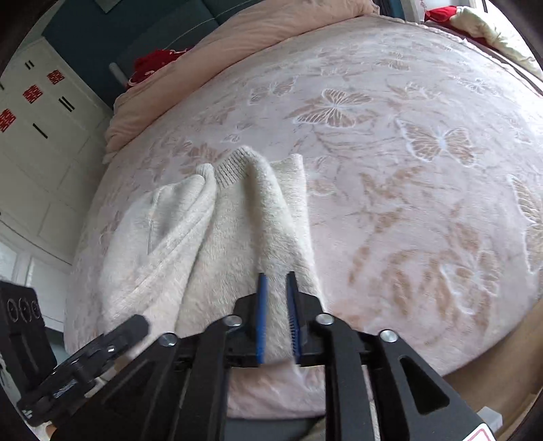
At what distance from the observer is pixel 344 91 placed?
30.8cm

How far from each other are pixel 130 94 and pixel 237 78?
879 millimetres

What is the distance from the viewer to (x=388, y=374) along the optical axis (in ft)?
0.15

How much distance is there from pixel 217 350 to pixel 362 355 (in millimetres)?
51

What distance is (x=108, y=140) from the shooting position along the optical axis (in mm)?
819

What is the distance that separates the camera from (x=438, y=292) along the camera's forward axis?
0.13 meters

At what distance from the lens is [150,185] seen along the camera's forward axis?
1.425 feet

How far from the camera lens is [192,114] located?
1.820 feet

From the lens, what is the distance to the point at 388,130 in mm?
229

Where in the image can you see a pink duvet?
(238, 37)

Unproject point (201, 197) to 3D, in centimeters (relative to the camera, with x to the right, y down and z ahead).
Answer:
(-7.9, -3.2, 21.1)

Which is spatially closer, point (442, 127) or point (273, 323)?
point (273, 323)

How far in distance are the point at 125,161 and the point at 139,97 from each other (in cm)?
39.0

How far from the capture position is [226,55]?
2.255ft

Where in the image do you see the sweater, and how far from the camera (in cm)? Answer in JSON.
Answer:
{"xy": [217, 237], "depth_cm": 19.7}

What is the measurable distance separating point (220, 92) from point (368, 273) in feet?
2.22

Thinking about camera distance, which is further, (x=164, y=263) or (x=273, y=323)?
(x=164, y=263)

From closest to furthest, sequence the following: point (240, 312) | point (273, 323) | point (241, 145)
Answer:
point (240, 312), point (273, 323), point (241, 145)

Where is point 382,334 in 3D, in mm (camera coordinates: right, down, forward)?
(40, 39, 63)
